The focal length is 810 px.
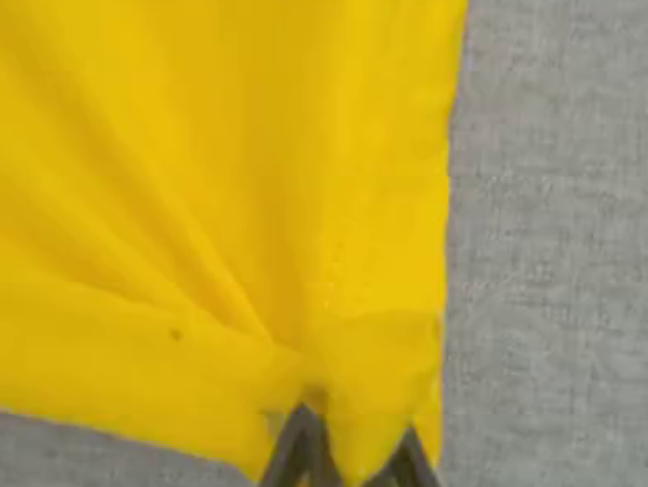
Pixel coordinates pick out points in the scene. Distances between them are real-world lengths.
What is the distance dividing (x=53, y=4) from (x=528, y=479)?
0.375 ft

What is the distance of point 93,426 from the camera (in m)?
0.131

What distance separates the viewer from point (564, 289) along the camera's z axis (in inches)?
5.34

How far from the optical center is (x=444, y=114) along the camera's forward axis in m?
0.143

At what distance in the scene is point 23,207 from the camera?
0.462 feet

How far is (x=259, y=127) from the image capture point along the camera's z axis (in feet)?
0.451

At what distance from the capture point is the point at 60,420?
0.432 feet

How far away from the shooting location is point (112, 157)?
0.459ft

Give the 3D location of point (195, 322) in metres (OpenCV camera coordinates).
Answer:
(-0.020, 0.013, 0.127)

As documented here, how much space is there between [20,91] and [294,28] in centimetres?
4.9

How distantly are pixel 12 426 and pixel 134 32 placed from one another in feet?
0.232

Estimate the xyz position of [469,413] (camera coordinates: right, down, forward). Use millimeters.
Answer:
(24, 27, 129)

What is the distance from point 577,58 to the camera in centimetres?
15.2

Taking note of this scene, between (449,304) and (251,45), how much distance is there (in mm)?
55

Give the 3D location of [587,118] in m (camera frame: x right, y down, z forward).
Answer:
(0.047, -0.021, 0.148)

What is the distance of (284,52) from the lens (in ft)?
0.457
